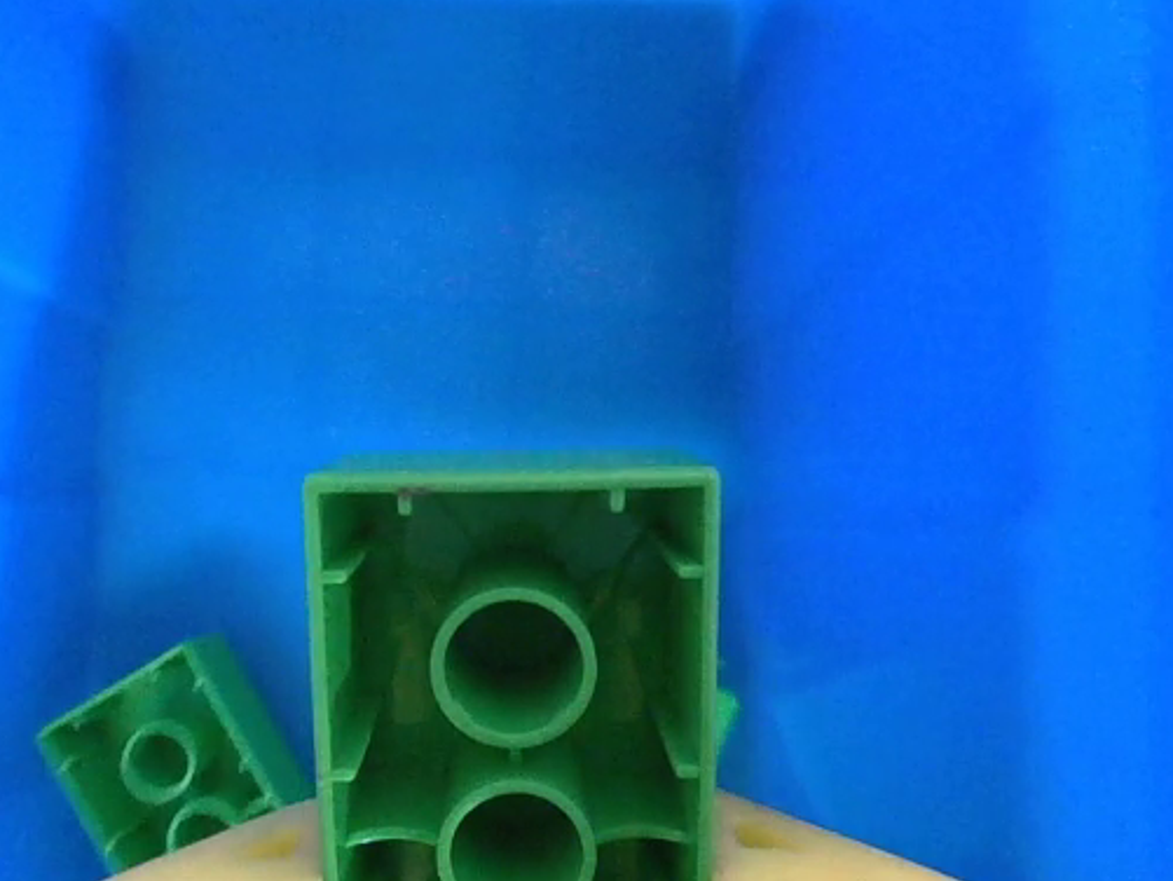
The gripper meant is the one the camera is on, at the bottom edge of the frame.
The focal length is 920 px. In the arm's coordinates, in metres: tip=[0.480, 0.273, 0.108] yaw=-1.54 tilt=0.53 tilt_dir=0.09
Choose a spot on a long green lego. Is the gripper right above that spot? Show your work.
Long green lego: at (509, 718)
Going straight down, the gripper lands at: (515, 841)
Offset right in the picture ≈ 0.000 m
Offset up in the picture ≈ 0.016 m
Picture right, in the arm's axes = (cos(yaw), sin(yaw)) = (cos(-1.54), sin(-1.54)) = (0.031, -1.000)
Picture up, in the arm's axes = (-sin(yaw), cos(yaw)) = (1.000, 0.031)
Move = offset right × picture right + offset up × picture up = 0.000 × (0.031, -1.000) + 0.016 × (1.000, 0.031) = (0.016, 0.000) m
New position = tip + move = (0.480, 0.273) + (0.016, 0.000) = (0.496, 0.273) m
Distance to move = √(0.016² + 0.000²) = 0.016 m
Lined up (within 0.02 m)? 0.016 < 0.02, so yes
